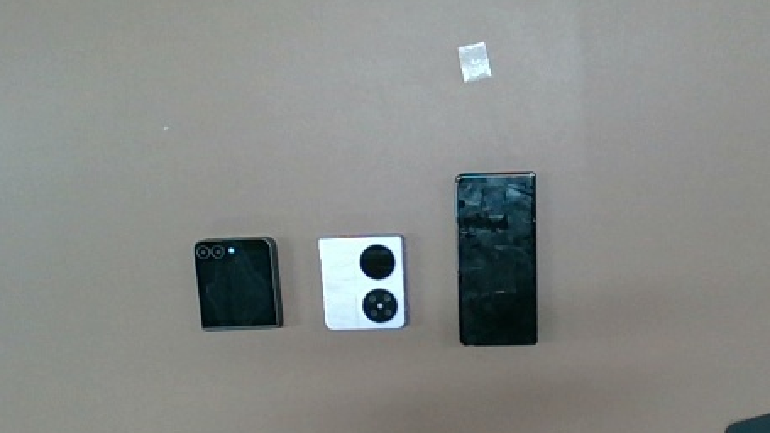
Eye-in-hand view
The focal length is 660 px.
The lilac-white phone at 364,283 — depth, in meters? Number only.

0.59

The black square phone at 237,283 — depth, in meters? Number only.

0.60

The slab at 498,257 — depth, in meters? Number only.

0.59

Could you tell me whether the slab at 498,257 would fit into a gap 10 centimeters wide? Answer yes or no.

yes

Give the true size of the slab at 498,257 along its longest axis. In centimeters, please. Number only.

15

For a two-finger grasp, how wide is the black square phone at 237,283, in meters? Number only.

0.07

